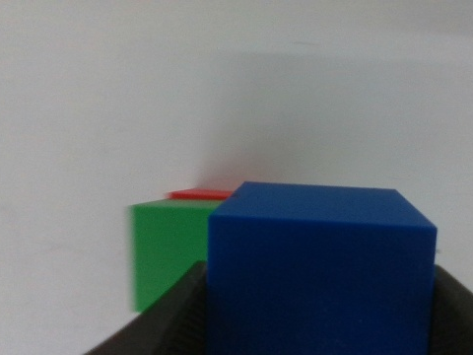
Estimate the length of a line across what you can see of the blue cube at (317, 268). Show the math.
True size ≈ 5.4 cm
Edges: (208, 268), (433, 268)
Size in pixels = 433 - 208 = 225 px
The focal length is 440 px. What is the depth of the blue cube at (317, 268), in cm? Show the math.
Distance = focal length × true size / size in pixels = 440 × 5.4 / 225 = 10.6 cm
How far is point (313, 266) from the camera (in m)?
0.10
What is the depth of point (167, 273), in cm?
19.1
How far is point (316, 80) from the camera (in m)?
0.29
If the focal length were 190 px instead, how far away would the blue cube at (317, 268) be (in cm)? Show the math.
Distance = focal length × true size / size in pixels = 190 × 5.4 / 225 = 4.6 cm
